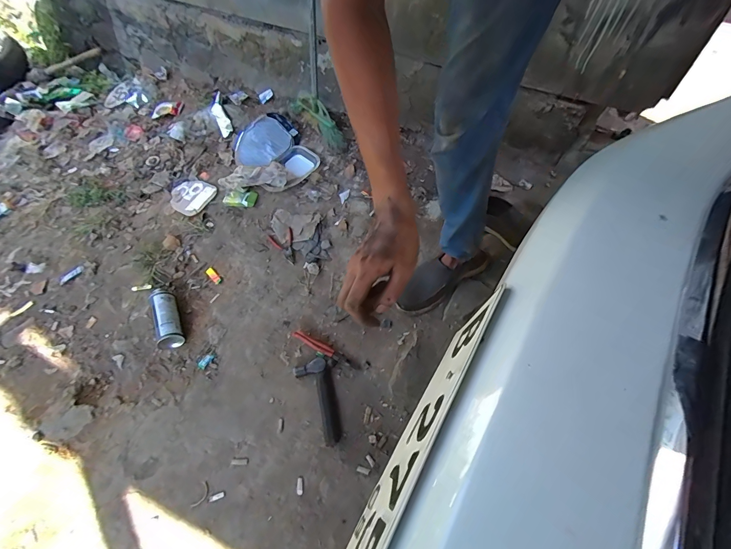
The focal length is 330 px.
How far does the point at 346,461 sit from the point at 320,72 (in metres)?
1.272

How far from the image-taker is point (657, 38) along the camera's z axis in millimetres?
786

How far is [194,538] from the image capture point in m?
0.693

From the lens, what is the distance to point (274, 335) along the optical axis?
3.106ft

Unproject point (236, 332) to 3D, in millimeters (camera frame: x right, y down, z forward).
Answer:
(-369, 166, 953)

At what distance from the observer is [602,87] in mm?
897

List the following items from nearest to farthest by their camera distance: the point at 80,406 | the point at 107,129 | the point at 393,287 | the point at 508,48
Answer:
the point at 393,287 < the point at 508,48 < the point at 80,406 < the point at 107,129

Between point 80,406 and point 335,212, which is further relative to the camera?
point 335,212

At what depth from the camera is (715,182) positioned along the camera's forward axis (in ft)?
0.860

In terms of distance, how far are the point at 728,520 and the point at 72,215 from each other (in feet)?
5.550

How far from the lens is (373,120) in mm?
405

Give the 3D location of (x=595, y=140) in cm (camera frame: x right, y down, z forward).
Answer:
(70.0, -41.0, 101.9)

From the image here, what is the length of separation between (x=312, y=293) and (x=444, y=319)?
0.398 m

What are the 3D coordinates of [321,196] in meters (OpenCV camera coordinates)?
(-0.156, -0.276, 1.190)

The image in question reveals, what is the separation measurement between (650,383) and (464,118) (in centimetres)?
50.5

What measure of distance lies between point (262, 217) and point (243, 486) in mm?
803

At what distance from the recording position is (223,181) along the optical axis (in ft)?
4.037

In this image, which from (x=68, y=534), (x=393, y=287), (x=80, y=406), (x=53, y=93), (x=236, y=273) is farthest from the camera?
(x=53, y=93)

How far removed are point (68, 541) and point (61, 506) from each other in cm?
7.5

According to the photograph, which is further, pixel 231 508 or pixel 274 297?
pixel 274 297

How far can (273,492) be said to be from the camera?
2.425 feet

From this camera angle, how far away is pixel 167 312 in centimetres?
94.6

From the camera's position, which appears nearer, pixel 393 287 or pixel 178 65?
pixel 393 287
